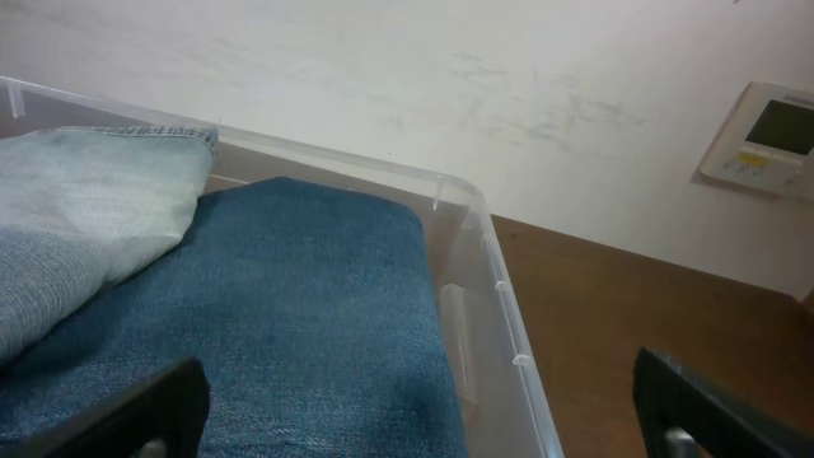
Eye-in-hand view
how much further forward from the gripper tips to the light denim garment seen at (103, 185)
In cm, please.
16 centimeters.

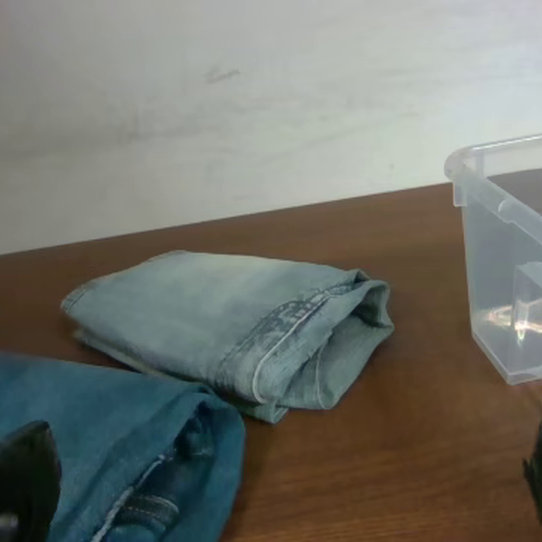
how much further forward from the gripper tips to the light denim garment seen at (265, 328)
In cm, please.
20 centimeters.

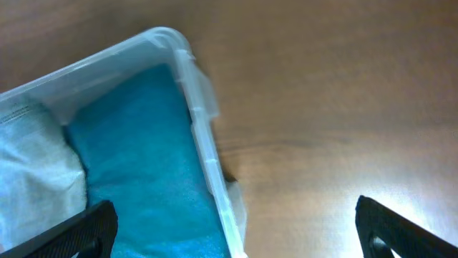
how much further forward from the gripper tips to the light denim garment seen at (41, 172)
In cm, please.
17 centimeters.

